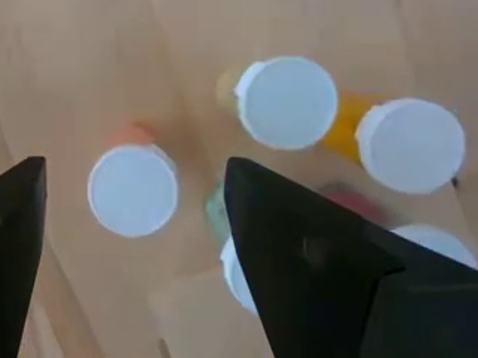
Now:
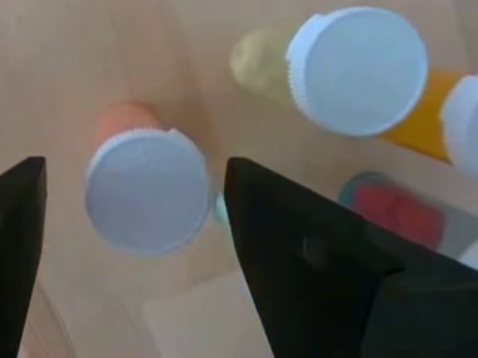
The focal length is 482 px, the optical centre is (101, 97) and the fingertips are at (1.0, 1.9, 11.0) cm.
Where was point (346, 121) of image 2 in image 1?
[279, 139]
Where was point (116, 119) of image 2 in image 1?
[119, 136]
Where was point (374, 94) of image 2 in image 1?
[298, 120]
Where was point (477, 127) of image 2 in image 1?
[378, 145]
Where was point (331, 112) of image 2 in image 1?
[268, 133]
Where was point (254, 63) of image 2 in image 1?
[225, 94]
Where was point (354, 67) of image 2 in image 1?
[281, 101]
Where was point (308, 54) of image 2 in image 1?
[247, 91]
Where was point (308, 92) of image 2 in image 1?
[249, 119]
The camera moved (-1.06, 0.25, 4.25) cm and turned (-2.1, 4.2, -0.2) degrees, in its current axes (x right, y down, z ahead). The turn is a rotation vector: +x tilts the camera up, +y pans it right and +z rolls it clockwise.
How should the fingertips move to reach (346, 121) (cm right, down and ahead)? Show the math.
Match in image 1: (279, 139)
Lens distortion: small
Corrected for the turn = (279, 139) rotated by (2.1, -4.2, 0.2) degrees = (239, 121)
Disparity in x = 239 − 346 = -107 px
Pixels from centre = 239 − 101 = 138 px
Depth = (focal length × move right − pixels from centre × move ahead) / disparity = (482 × (-1.06) − 138 × 4.25) / (-107) = (-510.92 − 586.5) / (-107) = -1097.42 / (-107) = 10.3 cm
Right of the camera = (x − centre x) × depth / focal length = (346 − 101) × 10.3 / 482 = 5.2 cm
Down from the camera = (y − centre y) × depth / focal length = (121 − 97) × 10.3 / 482 = 0.5 cm
From the fingertips = (right, down, depth) − fingertips = (5.2, 0.5, 10.3) − (1.0, 1.9, 11.0) = (4.2, -1.4, -0.7) cm
If I closed now, would that point be between the fingertips? maybe
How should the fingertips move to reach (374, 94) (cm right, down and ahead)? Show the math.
Match in image 1: (298, 120)
Lens distortion: small
Corrected for the turn = (298, 120) rotated by (2.1, -4.2, 0.2) degrees = (258, 103)
Disparity in x = 258 − 374 = -116 px
Pixels from centre = 258 − 101 = 157 px
Depth = (focal length × move right − pixels from centre × move ahead) / disparity = (482 × (-1.06) − 157 × 4.25) / (-116) = (-510.92 − 667.25) / (-116) = -1178.17 / (-116) = 10.2 cm
Right of the camera = (x − centre x) × depth / focal length = (374 − 101) × 10.2 / 482 = 5.8 cm
Down from the camera = (y − centre y) × depth / focal length = (94 − 97) × 10.2 / 482 = -0.1 cm
From the fingertips = (right, down, depth) − fingertips = (5.8, -0.1, 10.2) − (1.0, 1.9, 11.0) = (4.8, -2.0, -0.8) cm
If I closed now, would that point be between the fingertips? no
